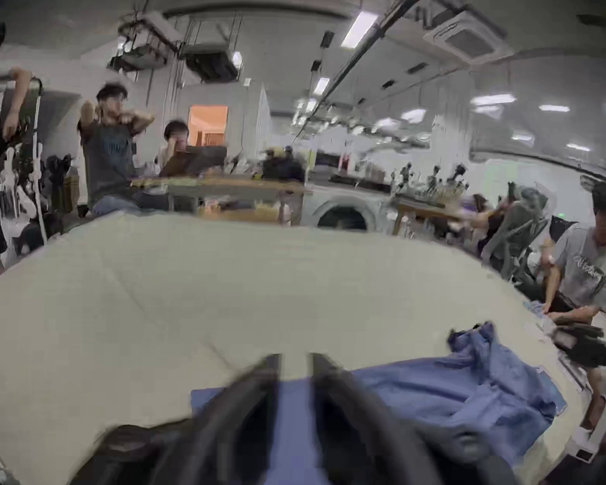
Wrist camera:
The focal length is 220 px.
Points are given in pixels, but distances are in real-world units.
[INFO] distance pixel (362, 110) to pixel (472, 310): 8.888 metres
[INFO] range to pixel (178, 124): 1.412 metres
[INFO] dist pixel (297, 278) to pixel (265, 274): 0.084 metres
[INFO] pixel (472, 310) depth from viewpoint: 0.523 metres
[INFO] viewer distance to pixel (362, 110): 7.415 metres
[INFO] pixel (371, 204) distance from viewpoint: 1.394 metres
